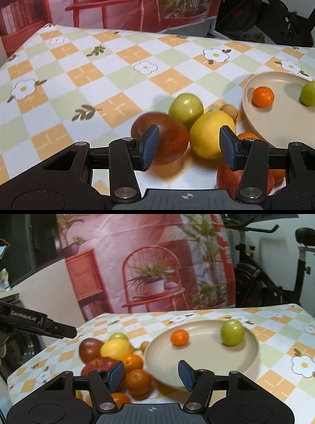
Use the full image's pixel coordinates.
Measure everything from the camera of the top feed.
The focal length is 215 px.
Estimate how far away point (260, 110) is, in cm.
33.1
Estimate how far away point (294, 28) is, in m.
1.163
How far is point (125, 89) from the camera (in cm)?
34.2
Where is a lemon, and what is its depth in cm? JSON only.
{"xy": [212, 134], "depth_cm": 23.2}
